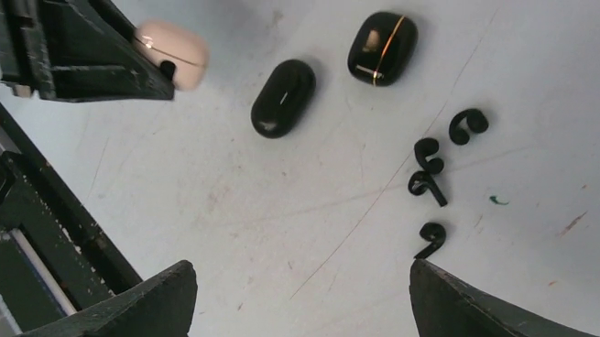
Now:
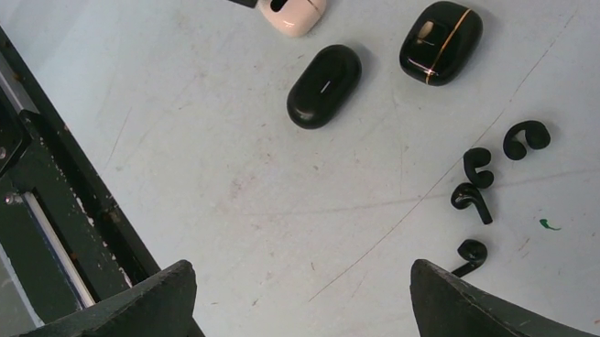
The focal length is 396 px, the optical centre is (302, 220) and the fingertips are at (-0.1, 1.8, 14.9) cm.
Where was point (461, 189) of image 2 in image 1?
[416, 177]
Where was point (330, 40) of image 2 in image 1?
[284, 56]
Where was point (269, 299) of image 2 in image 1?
[253, 302]
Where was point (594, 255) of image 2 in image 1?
[540, 223]
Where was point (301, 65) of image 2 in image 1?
[261, 81]
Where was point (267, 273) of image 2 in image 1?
[248, 277]
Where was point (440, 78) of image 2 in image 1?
[386, 80]
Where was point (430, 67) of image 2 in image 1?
[376, 69]
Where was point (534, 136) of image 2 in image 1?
[474, 122]
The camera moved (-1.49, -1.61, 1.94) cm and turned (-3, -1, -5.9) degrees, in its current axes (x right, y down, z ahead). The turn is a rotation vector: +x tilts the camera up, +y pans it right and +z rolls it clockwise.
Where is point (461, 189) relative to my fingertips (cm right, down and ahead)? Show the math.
Match in image 1: (416, 177)
Lens distortion: small
With the camera's turn undone = (416, 177) rotated by (3, 1, 5.9) degrees = (429, 168)
Parallax in x = 429 - 461 = -32 px
Pixels from centre = 429 - 302 = 127 px
Depth = (focal length * move right - pixels from centre * move ahead) / parallax = (396 * (-1.49) - 127 * 1.94) / (-32) = (-590.04 - 246.38) / (-32) = -836.42 / (-32) = 26.1 cm
Right of the camera = (x - centre x) * depth / focal length = (461 - 302) * 26.1 / 396 = 10.5 cm
Down from the camera = (y - centre y) * depth / focal length = (189 - 220) * 26.1 / 396 = -2.0 cm
Offset = (right, down, depth) - fingertips = (10.5, -2.0, 26.1) - (-0.1, 1.8, 14.9) = (10.6, -3.8, 11.2) cm
If I closed now, would that point be between the fingertips? no
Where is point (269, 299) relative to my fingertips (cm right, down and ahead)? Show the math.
Match in image 1: (253, 302)
Lens distortion: small
With the camera's turn undone = (253, 302) rotated by (3, 1, 5.9) degrees = (253, 275)
Parallax in y = 275 - 299 = -24 px
Pixels from centre = 275 - 220 = 55 px
Depth = (focal length * move down - pixels from centre * move ahead) / parallax = (396 * (-1.61) - 55 * 1.94) / (-24) = (-637.56 - 106.7) / (-24) = -744.26 / (-24) = 31.0 cm
Right of the camera = (x - centre x) * depth / focal length = (269 - 302) * 31.0 / 396 = -2.6 cm
Down from the camera = (y - centre y) * depth / focal length = (299 - 220) * 31.0 / 396 = 6.2 cm
Offset = (right, down, depth) - fingertips = (-2.6, 6.2, 31.0) - (-0.1, 1.8, 14.9) = (-2.5, 4.4, 16.1) cm
If I closed now, would that point be between the fingertips? no
